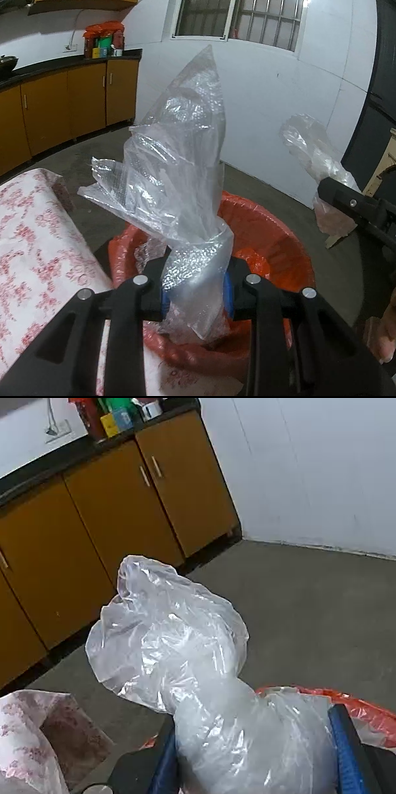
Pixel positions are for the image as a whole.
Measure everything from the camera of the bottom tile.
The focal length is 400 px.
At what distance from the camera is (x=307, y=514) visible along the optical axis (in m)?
1.70

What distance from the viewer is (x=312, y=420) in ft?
4.56

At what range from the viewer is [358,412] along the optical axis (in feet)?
3.95

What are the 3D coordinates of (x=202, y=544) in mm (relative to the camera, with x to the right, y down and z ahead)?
(19, -262, 2058)

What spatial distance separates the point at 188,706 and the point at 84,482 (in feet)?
5.67

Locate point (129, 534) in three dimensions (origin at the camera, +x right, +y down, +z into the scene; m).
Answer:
(-0.320, -0.285, 1.841)

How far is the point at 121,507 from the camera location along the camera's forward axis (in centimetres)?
179.7

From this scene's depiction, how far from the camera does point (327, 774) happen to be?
0.10m

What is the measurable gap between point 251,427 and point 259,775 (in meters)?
1.78

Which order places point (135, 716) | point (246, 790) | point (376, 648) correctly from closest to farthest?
1. point (246, 790)
2. point (376, 648)
3. point (135, 716)

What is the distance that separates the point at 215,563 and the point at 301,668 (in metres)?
1.01

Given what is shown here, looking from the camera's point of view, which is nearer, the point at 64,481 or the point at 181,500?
the point at 64,481

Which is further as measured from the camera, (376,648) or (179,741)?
(376,648)

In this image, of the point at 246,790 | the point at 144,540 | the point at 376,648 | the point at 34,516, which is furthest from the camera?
the point at 144,540

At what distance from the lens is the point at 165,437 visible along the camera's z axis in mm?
1833

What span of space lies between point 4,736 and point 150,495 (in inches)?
61.13

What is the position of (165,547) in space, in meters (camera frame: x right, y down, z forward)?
(-0.159, -0.233, 1.952)

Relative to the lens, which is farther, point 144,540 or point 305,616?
point 144,540

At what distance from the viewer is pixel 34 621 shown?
167.1cm

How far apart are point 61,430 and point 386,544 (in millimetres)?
1799

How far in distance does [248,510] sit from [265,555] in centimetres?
28.6

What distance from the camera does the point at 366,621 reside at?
1.18 m

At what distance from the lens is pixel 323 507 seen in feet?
5.23
